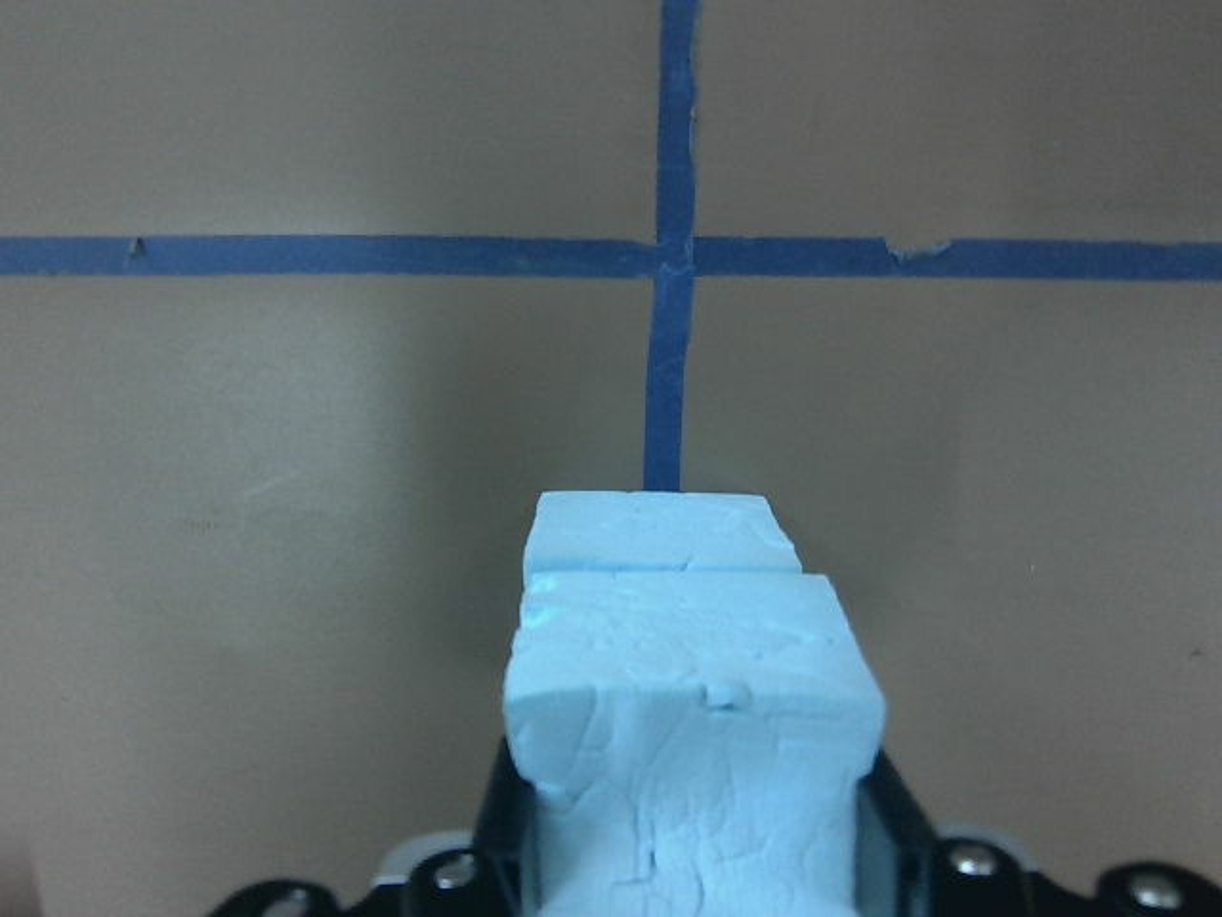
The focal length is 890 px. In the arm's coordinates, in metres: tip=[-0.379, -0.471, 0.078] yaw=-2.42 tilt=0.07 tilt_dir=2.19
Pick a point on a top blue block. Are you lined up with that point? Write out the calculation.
Top blue block: at (692, 734)
Spot straight below the gripper: (684, 779)
Gap right in the picture ≈ 0.000 m
Gap up in the picture ≈ 0.018 m
Picture right, in the arm's axes = (cos(yaw), sin(yaw)) = (cos(-2.42), sin(-2.42)) = (-0.751, -0.661)
Picture up, in the arm's axes = (-sin(yaw), cos(yaw)) = (0.661, -0.751)
Move = gap right × picture right + gap up × picture up = 0.000 × (-0.751, -0.661) + 0.018 × (0.661, -0.751) = (0.012, -0.014) m
Target = tip + move = (-0.379, -0.471) + (0.012, -0.014) = (-0.367, -0.485) m
Length of the move = √(0.012² + (-0.014)²) = 0.018 m
Lined up (within 0.02 m)? 0.018 < 0.02, so yes
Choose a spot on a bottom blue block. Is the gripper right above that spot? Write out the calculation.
Bottom blue block: at (659, 533)
Spot straight below the gripper: (684, 779)
Gap right in the picture ≈ -0.003 m
Gap up in the picture ≈ 0.030 m
Picture right, in the arm's axes = (cos(yaw), sin(yaw)) = (cos(-2.42), sin(-2.42)) = (-0.751, -0.661)
Picture up, in the arm's axes = (-sin(yaw), cos(yaw)) = (0.661, -0.751)
Move = gap right × picture right + gap up × picture up = -0.003 × (-0.751, -0.661) + 0.030 × (0.661, -0.751) = (0.022, -0.021) m
Target = tip + move = (-0.379, -0.471) + (0.022, -0.021) = (-0.357, -0.492) m
Length of the move = √(0.022² + (-0.021)²) = 0.030 m
Lined up (within 0.02 m)? 0.030 ≥ 0.02, so no
